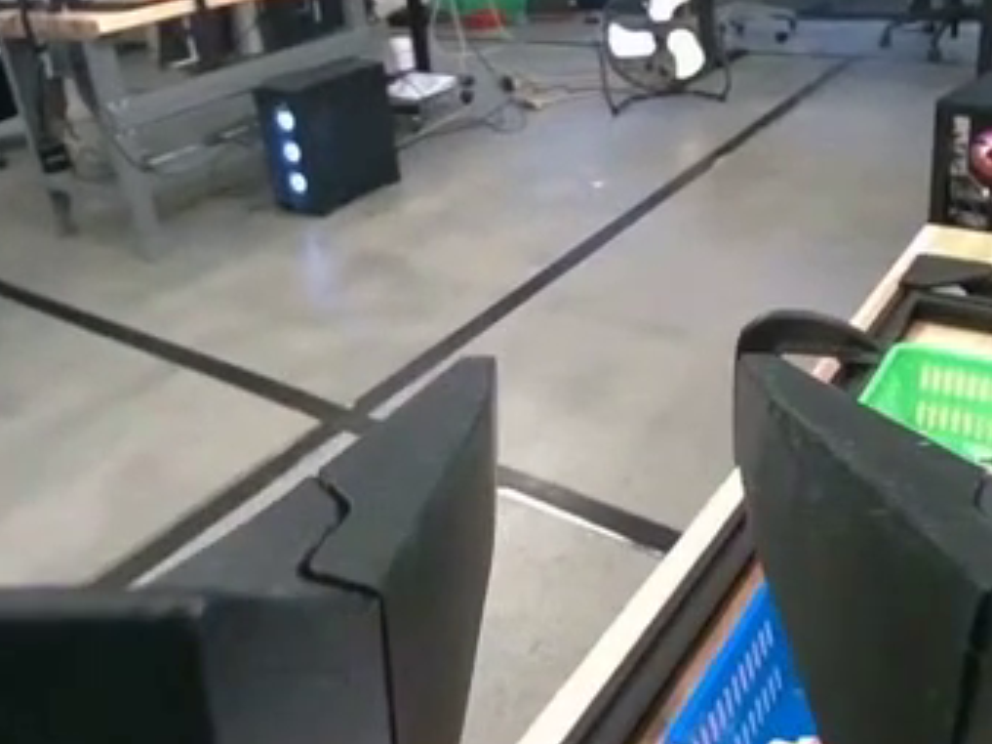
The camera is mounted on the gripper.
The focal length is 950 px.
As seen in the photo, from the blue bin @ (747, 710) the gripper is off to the left.
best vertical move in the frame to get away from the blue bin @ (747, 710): up
